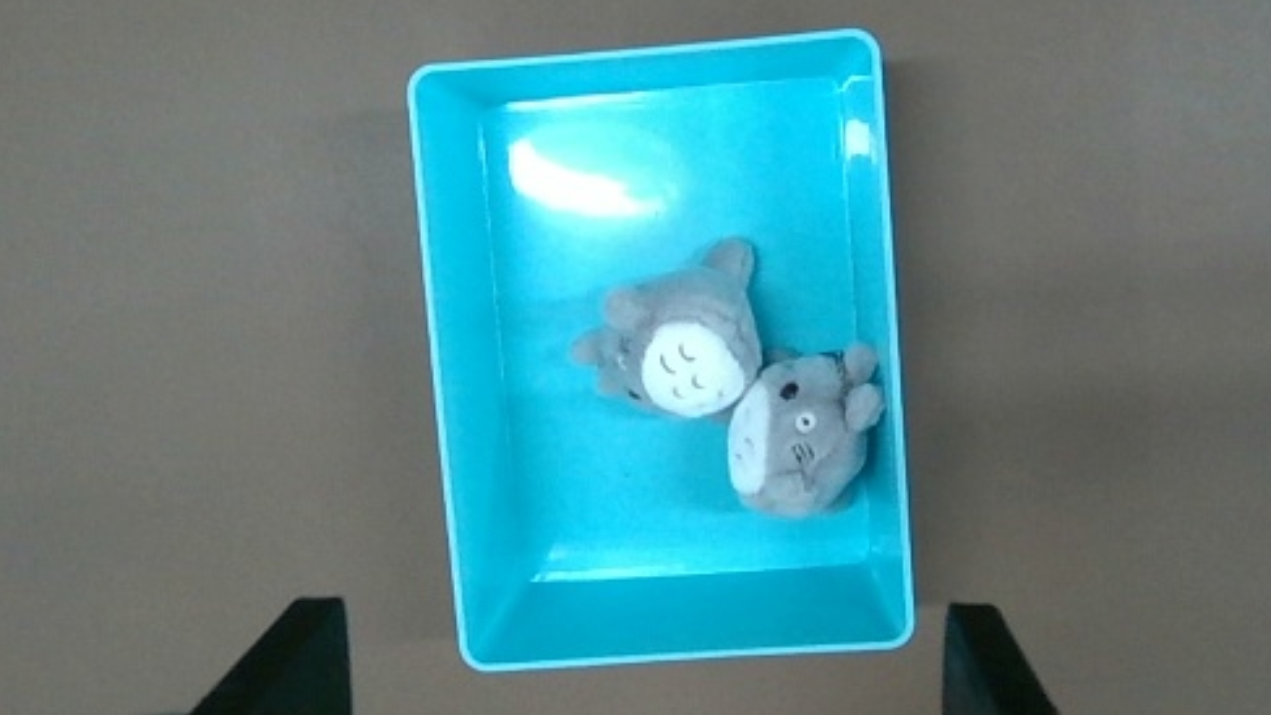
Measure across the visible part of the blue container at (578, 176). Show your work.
Actual span: about 32.5 cm
Edge pixels: (643, 52), (689, 655)
Apparent span = sqrt((689 - 643)^2 + (655 - 52)^2) = 605 px
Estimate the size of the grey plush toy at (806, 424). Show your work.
Actual span: about 8.7 cm
Edge pixels: (806, 356), (806, 515)
Apparent span = 515 - 356 = 159 px
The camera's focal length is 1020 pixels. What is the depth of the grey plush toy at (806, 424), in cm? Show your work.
Distance = focal length * actual span / apparent span = 1020 * 8.7 / 159 = 55.8 cm
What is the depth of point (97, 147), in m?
0.623
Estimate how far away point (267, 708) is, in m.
0.125
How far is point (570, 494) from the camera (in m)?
0.632
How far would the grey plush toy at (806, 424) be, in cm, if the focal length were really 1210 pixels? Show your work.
Distance = focal length * actual span / apparent span = 1210 * 8.7 / 159 = 66.2 cm
